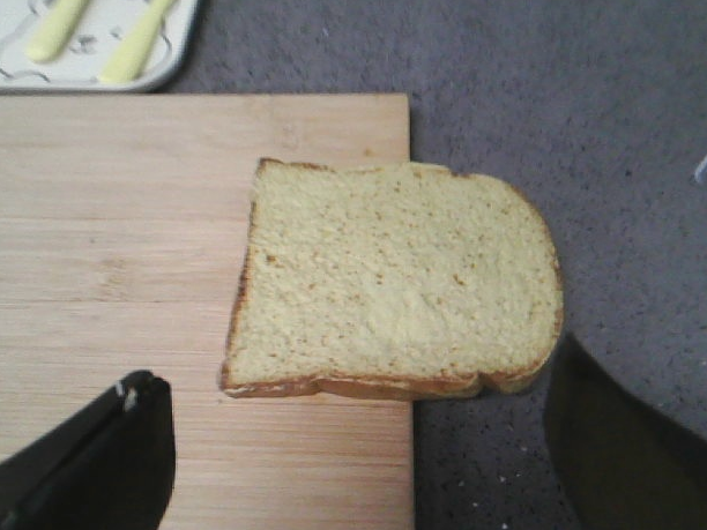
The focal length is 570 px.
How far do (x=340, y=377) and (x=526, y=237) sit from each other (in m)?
0.106

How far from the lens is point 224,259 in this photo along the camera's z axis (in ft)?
0.921

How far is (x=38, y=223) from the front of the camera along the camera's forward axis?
11.43 inches

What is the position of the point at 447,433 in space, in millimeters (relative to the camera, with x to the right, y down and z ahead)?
(42, 75, 256)

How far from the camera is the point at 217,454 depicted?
239 mm

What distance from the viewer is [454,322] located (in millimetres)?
243

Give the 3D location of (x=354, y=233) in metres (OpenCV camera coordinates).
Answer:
(0.000, -0.015, 0.266)

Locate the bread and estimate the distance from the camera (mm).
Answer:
(394,282), 253 mm

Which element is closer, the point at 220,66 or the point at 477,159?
the point at 477,159

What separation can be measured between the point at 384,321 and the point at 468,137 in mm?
138

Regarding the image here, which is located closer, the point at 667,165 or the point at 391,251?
the point at 391,251

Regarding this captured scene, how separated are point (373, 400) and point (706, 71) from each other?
28.3cm

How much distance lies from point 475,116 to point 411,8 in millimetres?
99

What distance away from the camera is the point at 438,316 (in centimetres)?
24.5

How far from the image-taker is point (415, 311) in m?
0.246

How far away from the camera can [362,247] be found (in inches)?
10.33

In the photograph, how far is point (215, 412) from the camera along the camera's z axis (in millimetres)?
246

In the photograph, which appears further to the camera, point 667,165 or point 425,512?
point 667,165
